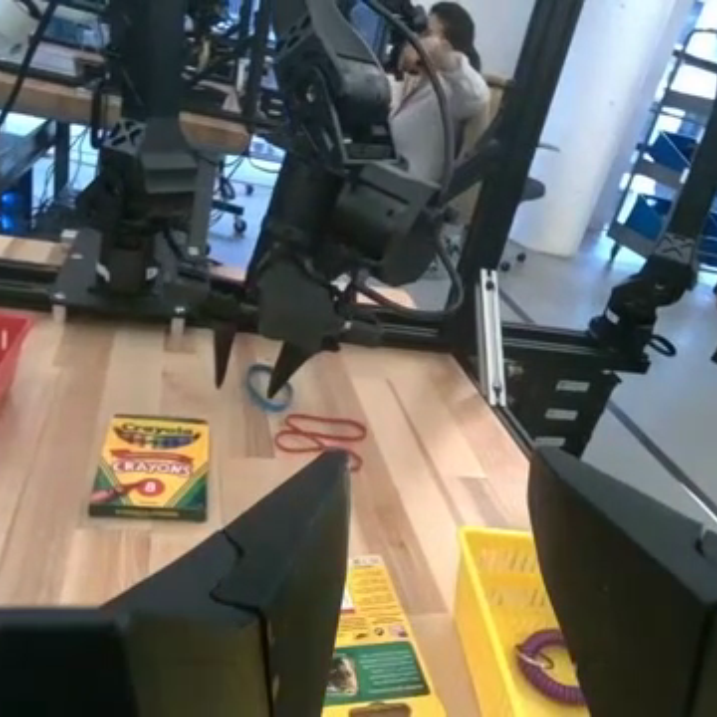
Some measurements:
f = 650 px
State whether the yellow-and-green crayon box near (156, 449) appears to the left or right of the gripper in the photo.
left

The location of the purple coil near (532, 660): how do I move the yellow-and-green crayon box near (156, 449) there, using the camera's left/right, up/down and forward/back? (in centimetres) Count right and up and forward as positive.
(24.6, -11.0, -8.5)

